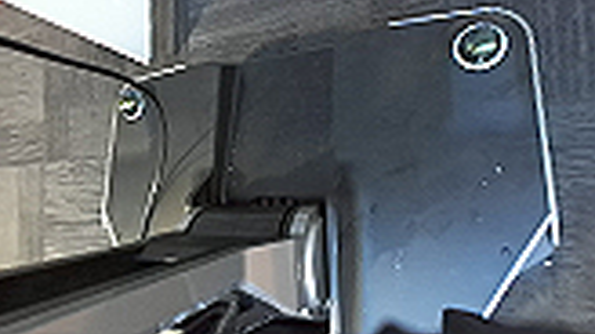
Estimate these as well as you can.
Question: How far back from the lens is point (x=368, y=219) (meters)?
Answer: 0.392 meters

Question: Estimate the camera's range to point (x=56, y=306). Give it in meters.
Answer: 0.130 meters

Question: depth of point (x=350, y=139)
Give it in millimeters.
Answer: 418 millimeters

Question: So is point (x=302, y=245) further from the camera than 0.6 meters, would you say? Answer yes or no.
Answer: no

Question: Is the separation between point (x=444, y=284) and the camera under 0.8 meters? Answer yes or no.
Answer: yes

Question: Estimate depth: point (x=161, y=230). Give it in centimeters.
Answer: 49.8 centimeters

